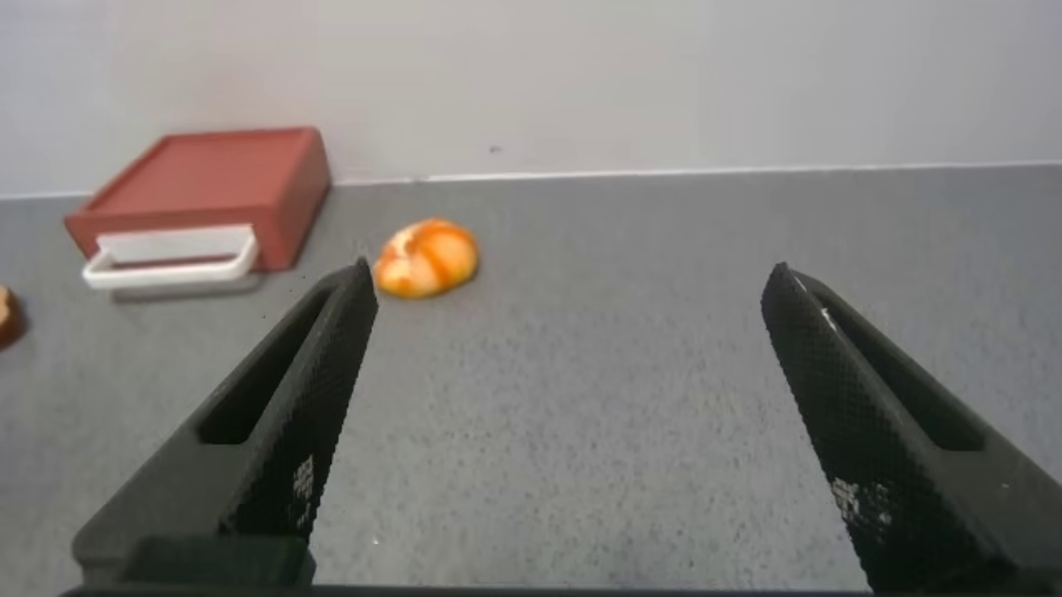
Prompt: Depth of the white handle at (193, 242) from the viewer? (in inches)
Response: approx. 21.0 inches

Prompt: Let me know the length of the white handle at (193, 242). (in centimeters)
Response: approx. 15.7 centimeters

